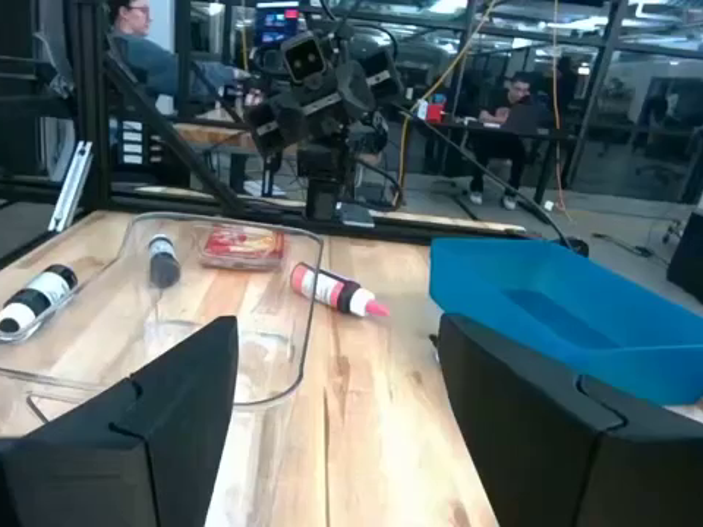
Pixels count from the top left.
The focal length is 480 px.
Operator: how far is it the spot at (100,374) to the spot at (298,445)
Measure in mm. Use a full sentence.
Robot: From the spot at (100,374) to the spot at (298,445) it is 170 mm.
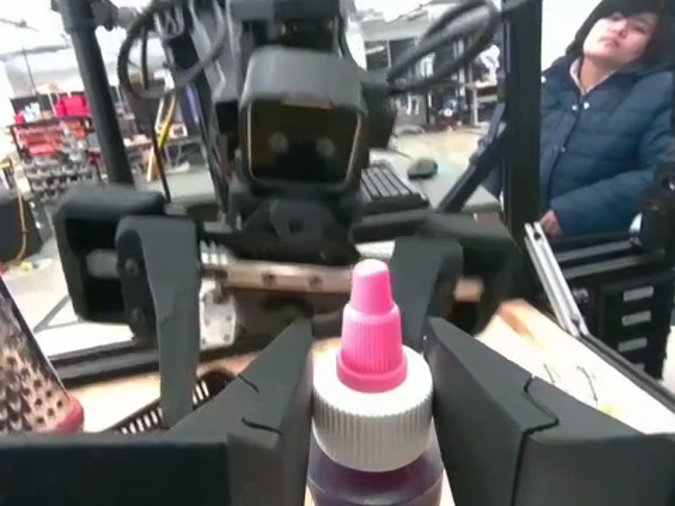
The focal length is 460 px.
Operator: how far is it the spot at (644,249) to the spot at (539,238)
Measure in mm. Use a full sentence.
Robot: From the spot at (644,249) to the spot at (539,238) it is 214 mm.
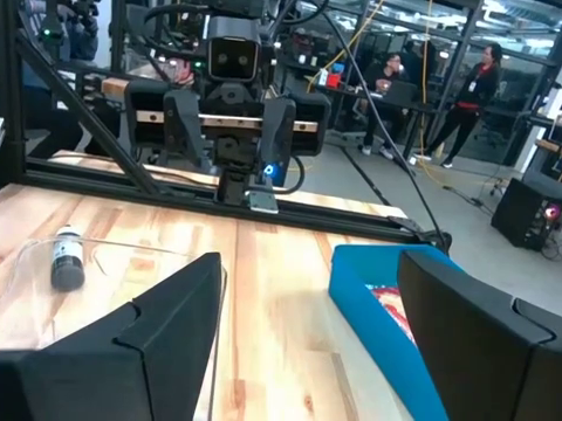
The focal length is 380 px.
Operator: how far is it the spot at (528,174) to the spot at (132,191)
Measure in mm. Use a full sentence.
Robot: From the spot at (528,174) to the spot at (132,191) it is 3775 mm.
